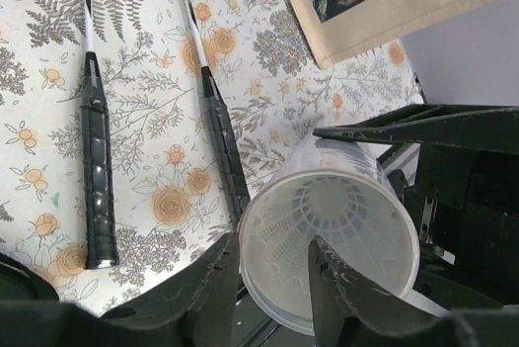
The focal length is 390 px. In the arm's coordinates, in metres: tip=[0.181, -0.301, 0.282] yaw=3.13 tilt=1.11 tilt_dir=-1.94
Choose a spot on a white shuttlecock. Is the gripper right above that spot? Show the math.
White shuttlecock: at (301, 229)
Spot straight below the gripper: (261, 243)
Error right in the picture ≈ 0.024 m
Error up in the picture ≈ 0.006 m
Picture right, in the arm's axes = (cos(yaw), sin(yaw)) = (cos(3.13), sin(3.13)) = (-1.000, 0.012)
Picture up, in the arm's axes = (-sin(yaw), cos(yaw)) = (-0.012, -1.000)
Move = error right × picture right + error up × picture up = 0.024 × (-1.000, 0.012) + 0.006 × (-0.012, -1.000) = (-0.024, -0.006) m
New position = tip + move = (0.181, -0.301) + (-0.024, -0.006) = (0.157, -0.307) m
Length of the move = √((-0.024)² + (-0.006)²) = 0.025 m
Lined up (within 0.02 m)? 0.025 ≥ 0.02, so no
